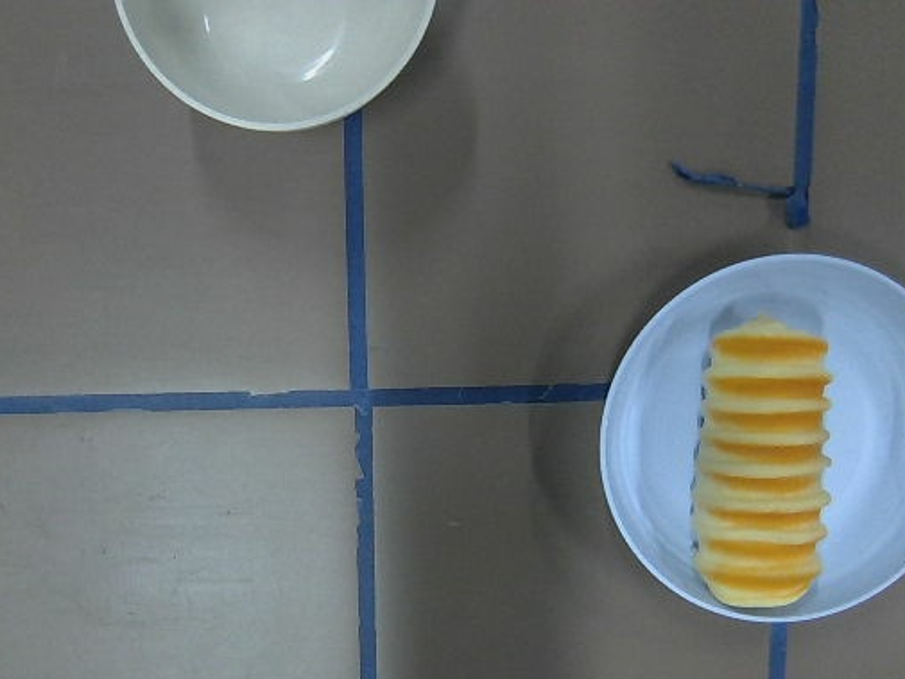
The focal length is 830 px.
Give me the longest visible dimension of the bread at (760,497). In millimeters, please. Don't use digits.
one hundred fifty-one millimetres

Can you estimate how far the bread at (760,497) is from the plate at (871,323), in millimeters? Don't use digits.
one hundred twenty-one millimetres

